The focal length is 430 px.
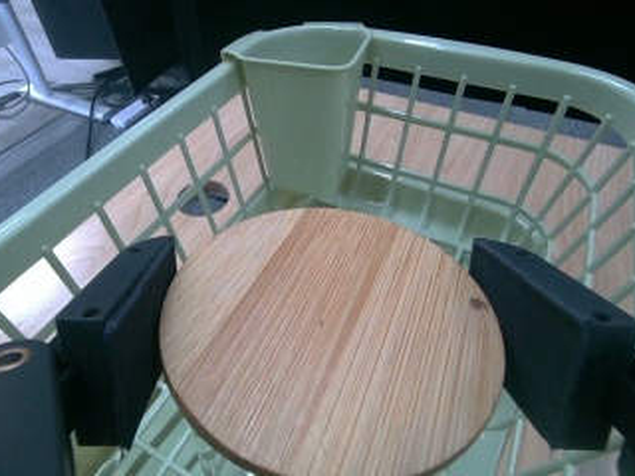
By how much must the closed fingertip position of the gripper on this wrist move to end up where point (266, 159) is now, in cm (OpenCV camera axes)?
(-3.6, -5.9, 17.2)

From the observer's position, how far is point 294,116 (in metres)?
0.254

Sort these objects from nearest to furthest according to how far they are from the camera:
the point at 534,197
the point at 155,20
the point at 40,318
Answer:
the point at 40,318, the point at 534,197, the point at 155,20

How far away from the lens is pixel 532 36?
110.1 centimetres

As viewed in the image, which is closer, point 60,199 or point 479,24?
point 60,199

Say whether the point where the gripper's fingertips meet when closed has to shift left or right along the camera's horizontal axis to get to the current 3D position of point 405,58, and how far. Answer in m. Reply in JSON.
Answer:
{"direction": "right", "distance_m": 0.053}

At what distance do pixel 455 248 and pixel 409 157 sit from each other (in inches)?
5.72

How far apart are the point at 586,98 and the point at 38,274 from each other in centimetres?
39.5

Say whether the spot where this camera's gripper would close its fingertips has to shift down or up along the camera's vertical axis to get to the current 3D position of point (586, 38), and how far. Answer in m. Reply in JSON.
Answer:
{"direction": "up", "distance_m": 0.479}

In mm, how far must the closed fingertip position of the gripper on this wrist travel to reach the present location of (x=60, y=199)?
127

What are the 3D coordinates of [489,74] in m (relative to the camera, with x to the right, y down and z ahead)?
(0.100, -0.096, 0.259)

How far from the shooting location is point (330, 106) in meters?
0.243

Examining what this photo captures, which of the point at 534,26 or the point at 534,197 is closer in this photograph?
the point at 534,197

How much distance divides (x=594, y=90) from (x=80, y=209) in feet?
0.872

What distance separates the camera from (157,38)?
1.463m

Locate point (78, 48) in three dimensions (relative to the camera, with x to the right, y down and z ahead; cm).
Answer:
(-100.7, -80.0, 172.2)

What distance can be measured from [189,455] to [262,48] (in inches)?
9.42

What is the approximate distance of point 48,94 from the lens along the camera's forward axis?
66.93 inches

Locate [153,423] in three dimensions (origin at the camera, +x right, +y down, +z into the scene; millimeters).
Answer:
(-90, 102, 228)

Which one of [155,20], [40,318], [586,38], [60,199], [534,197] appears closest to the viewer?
[60,199]

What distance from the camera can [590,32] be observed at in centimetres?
104.9

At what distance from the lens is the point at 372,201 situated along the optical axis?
34.5 cm

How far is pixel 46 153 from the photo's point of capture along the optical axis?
1.478 meters

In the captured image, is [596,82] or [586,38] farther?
[586,38]

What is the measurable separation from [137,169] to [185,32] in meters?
1.504

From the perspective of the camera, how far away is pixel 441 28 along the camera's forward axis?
3.884 feet

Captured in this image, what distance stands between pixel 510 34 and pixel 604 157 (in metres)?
0.834
